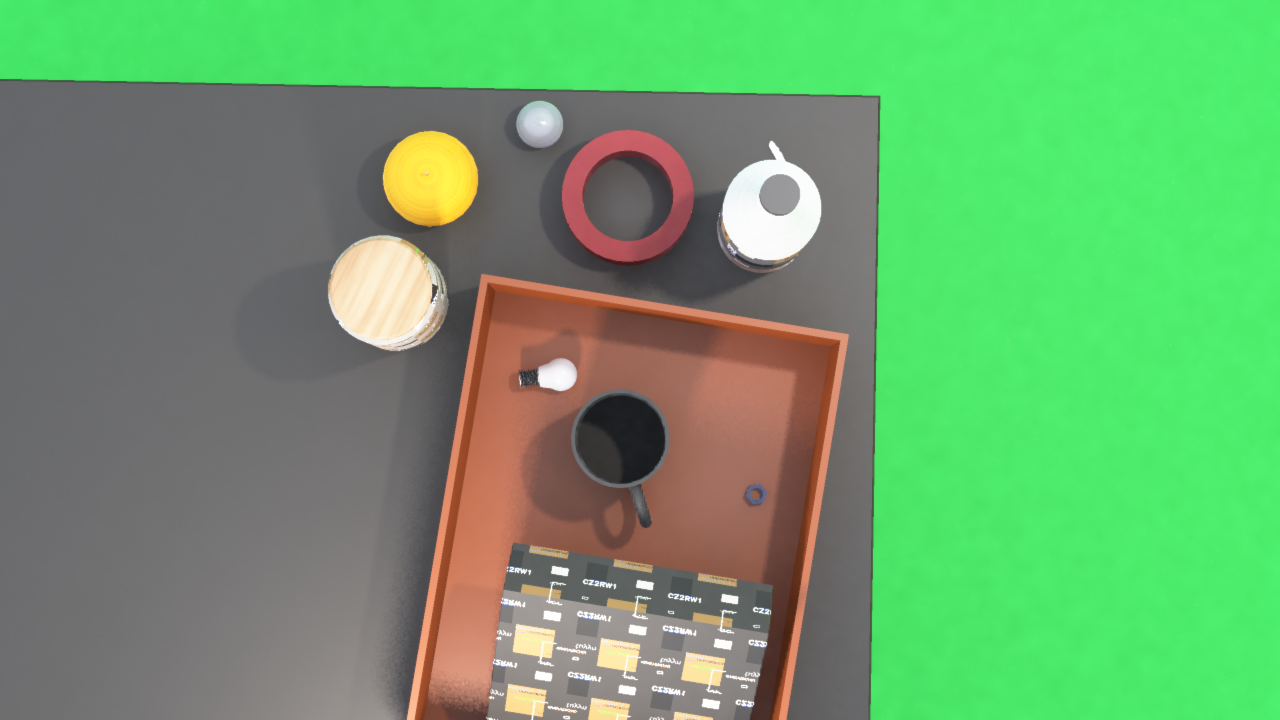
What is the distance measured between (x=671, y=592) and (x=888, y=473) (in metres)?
0.814

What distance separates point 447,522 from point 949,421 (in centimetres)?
90.5

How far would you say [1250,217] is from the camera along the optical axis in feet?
9.539

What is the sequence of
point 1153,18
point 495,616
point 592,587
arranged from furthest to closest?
point 1153,18 → point 495,616 → point 592,587

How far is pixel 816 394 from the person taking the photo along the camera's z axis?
2.261m

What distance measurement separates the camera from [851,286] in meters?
2.268

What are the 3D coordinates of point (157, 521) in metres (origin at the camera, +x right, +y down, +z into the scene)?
(-0.409, 0.137, 2.260)

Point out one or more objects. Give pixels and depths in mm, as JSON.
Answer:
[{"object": "ball", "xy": [539, 124], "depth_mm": 2233}]

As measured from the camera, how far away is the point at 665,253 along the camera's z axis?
226.7 centimetres

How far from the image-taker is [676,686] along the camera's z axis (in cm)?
214.9

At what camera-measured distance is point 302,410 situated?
89.12 inches

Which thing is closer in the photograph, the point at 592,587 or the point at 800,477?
the point at 592,587

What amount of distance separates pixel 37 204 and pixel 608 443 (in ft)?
1.731

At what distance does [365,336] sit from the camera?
211.4 centimetres

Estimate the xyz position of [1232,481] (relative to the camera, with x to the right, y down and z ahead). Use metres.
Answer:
(0.644, 0.132, 2.897)

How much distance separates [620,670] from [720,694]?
0.083 m

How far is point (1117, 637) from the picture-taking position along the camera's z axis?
2.891m

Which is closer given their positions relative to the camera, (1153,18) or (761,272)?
(761,272)
